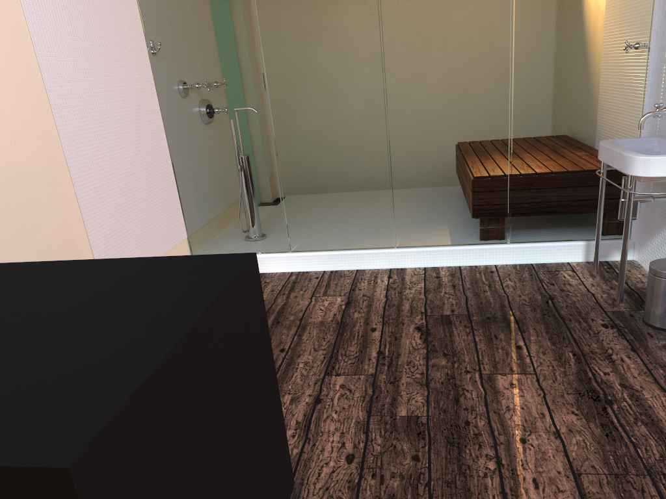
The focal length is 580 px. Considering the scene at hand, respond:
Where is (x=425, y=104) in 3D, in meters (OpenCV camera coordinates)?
(0.52, -0.96, 3.27)

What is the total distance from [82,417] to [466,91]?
2909mm

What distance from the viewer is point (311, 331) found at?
286cm

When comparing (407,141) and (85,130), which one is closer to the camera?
(85,130)

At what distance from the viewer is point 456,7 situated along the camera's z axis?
3082 mm

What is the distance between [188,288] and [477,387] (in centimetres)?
137

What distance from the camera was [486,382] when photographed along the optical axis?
2268 millimetres

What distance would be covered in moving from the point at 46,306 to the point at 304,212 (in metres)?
2.44

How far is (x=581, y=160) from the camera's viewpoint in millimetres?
3258

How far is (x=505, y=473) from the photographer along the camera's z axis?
1774 mm

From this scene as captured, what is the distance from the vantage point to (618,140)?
9.58 ft

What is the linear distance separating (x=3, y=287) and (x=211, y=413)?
0.65m

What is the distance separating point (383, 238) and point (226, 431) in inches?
97.8

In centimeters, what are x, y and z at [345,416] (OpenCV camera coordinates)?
(5, 53, 213)

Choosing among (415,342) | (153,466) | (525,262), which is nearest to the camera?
(153,466)

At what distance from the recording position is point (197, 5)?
326cm

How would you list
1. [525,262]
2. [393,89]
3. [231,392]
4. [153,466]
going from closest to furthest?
[153,466]
[231,392]
[393,89]
[525,262]

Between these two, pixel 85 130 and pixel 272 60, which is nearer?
pixel 85 130

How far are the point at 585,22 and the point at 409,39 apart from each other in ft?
3.00

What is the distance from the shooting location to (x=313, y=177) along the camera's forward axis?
3.51m

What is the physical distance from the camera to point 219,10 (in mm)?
3249

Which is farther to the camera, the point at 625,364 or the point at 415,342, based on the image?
the point at 415,342

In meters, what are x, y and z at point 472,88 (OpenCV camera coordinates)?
(0.78, -1.02, 3.21)
